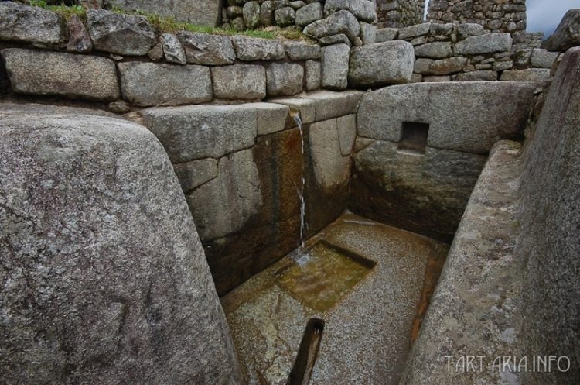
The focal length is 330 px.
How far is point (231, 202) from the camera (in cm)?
187.1
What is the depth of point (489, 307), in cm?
103.9
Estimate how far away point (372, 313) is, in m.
1.835
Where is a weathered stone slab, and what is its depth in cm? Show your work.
Position in the image: (435, 108)
Edges: (357, 116), (529, 110)
Apparent span = sqrt((529 - 357)^2 + (116 - 110)^2) = 172 px
Real span: about 113.8 cm
Depth = focal length * real span / apparent span = 330 * 113.8 / 172 = 218.3 cm
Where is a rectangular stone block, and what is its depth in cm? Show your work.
Position in the image: (202, 130)
Edges: (151, 130), (256, 128)
Apparent span = sqrt((256 - 151)^2 + (130 - 128)^2) = 105 px
Real span: about 53.2 cm
Depth = focal length * real span / apparent span = 330 * 53.2 / 105 = 167.2 cm
